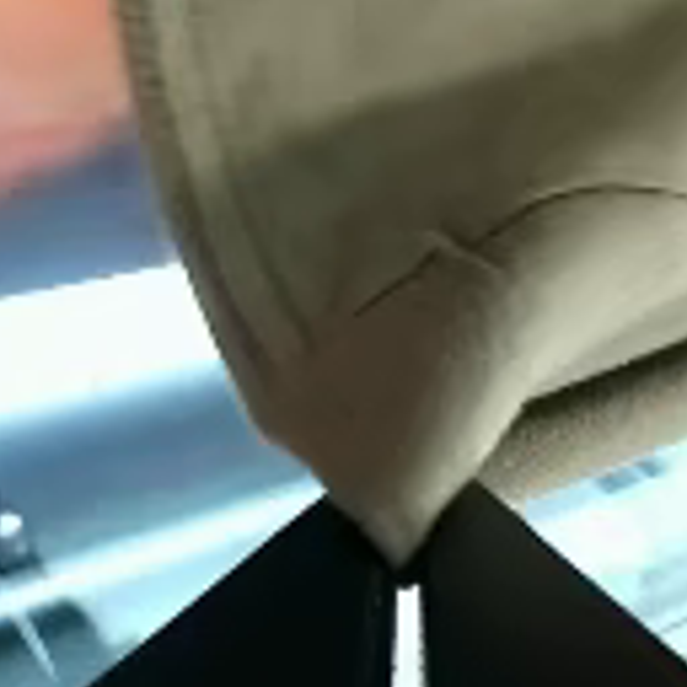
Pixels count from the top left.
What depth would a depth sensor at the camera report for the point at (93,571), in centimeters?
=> Depth: 29.4 cm.
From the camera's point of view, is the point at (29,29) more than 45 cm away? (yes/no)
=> No.
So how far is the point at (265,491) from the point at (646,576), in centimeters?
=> Straight line: 19.1 cm.
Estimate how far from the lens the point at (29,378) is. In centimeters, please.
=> Its depth is about 24.8 cm.
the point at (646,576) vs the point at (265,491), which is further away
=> The point at (646,576).
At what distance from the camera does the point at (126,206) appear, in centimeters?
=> I'd estimate 23.1 cm.
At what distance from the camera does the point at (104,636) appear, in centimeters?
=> 31.1 cm from the camera.
